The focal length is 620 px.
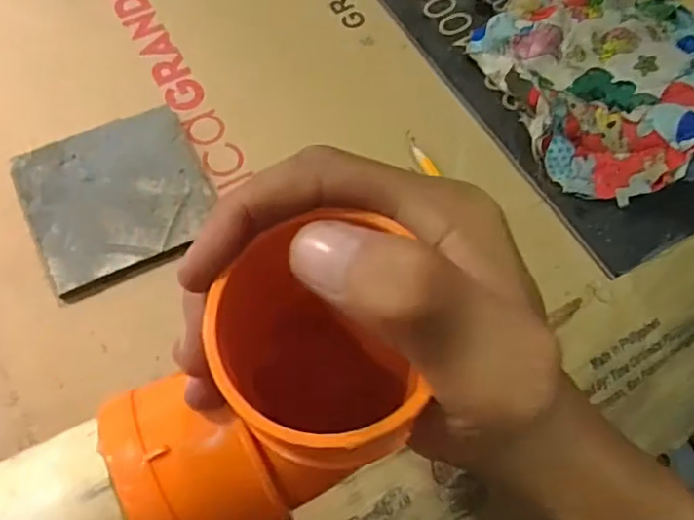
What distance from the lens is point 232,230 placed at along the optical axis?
16.0 cm

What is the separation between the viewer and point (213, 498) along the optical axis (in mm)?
180

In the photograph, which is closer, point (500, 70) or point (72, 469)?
point (72, 469)

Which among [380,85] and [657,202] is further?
[380,85]

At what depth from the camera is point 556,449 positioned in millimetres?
183

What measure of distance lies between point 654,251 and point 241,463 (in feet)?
0.93

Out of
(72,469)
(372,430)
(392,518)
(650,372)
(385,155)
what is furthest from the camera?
(385,155)

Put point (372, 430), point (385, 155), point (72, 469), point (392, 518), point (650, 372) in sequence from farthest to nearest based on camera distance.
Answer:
point (385, 155) → point (650, 372) → point (392, 518) → point (72, 469) → point (372, 430)

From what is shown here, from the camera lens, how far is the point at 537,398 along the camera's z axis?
0.449ft

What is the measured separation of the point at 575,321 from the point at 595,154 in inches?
4.28

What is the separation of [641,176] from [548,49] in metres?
0.10

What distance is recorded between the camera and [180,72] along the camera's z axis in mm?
423

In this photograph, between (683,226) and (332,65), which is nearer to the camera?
(683,226)

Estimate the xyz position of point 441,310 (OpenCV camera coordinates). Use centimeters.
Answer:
(2.0, 1.1, 12.9)

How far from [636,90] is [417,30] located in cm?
15.5

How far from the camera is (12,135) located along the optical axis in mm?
391

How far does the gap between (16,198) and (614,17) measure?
0.39m

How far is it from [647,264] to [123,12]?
390 mm

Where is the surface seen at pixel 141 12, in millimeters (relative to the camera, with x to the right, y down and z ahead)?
(-145, -176, 445)

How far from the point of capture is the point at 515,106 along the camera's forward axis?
40.1cm

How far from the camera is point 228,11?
0.45 meters

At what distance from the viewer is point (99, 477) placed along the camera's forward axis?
0.18 metres

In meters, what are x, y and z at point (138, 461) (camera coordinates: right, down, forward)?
(-0.060, 0.058, 0.179)
